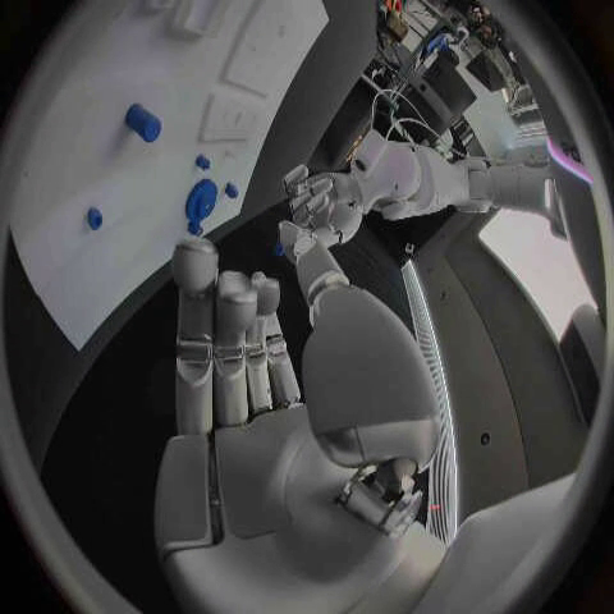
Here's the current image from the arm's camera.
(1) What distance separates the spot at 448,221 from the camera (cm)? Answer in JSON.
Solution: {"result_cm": 194.5}
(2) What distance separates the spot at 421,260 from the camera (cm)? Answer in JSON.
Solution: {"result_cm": 236.3}
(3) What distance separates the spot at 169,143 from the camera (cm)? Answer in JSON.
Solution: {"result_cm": 11.8}
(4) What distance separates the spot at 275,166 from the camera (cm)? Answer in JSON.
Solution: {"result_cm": 41.4}
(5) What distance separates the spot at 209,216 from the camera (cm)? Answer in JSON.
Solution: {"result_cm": 28.2}
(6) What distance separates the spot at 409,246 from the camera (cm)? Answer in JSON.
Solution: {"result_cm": 263.2}
